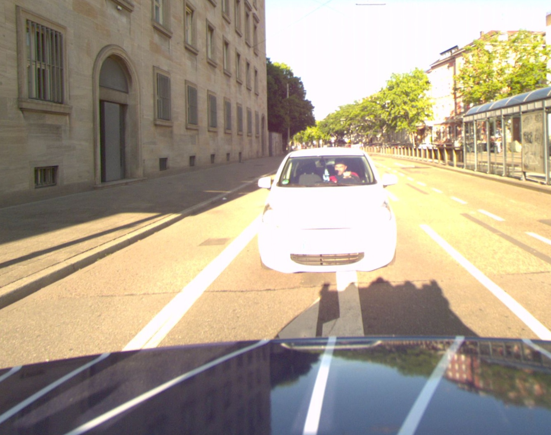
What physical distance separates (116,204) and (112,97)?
4872 mm

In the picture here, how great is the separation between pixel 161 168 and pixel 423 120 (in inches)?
2232

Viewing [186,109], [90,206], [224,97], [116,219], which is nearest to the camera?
[116,219]

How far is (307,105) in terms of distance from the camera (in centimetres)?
5948

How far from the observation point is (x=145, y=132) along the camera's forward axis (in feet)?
50.7

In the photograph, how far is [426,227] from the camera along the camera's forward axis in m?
7.05

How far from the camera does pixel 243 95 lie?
1182 inches

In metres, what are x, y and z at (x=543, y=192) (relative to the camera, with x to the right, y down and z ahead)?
(7.30, -0.61, 9.33)

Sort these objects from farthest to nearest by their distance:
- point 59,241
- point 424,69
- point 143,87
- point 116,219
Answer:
point 424,69, point 143,87, point 116,219, point 59,241

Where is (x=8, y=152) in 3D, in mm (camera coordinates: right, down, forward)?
(-5966, -1580, 9500)

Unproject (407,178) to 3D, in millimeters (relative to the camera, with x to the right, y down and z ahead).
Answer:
(5761, -1641, 15653)

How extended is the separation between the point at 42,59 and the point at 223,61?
50.9ft

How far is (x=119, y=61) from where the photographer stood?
44.0 feet

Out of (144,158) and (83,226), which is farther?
(144,158)

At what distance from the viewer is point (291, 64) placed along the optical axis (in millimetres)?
59229

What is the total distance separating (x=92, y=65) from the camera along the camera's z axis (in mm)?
11986

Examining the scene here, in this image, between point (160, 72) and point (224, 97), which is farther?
point (224, 97)

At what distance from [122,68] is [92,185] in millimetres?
4506

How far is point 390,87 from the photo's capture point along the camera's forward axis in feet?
211

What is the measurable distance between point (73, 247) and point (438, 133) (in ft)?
218

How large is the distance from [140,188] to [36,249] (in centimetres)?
769

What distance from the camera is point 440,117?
6166 centimetres

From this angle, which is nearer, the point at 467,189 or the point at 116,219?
the point at 116,219
